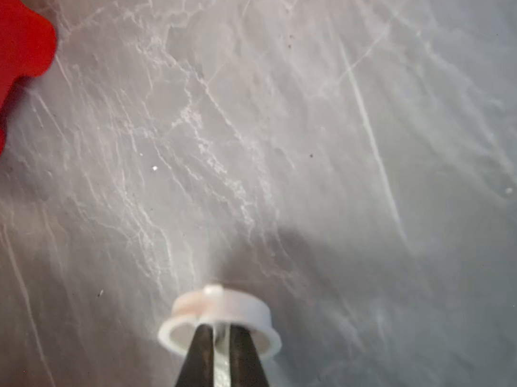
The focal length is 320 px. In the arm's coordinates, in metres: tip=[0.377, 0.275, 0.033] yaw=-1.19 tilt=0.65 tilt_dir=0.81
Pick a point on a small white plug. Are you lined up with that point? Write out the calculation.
Small white plug: at (221, 316)
Spot straight below the gripper: (224, 342)
Offset right in the picture ≈ -0.001 m
Offset up in the picture ≈ 0.007 m
Picture right, in the arm's axes = (cos(yaw), sin(yaw)) = (cos(-1.19), sin(-1.19)) = (0.372, -0.928)
Picture up, in the arm's axes = (-sin(yaw), cos(yaw)) = (0.928, 0.372)
Move = offset right · picture right + offset up · picture up = -0.001 · (0.372, -0.928) + 0.007 · (0.928, 0.372) = (0.006, 0.004) m
Target = tip + move = (0.377, 0.275) + (0.006, 0.004) = (0.383, 0.279) m
Length of the move = √(0.006² + 0.004²) = 0.007 m
Lined up (within 0.02 m)? 0.007 < 0.02, so yes
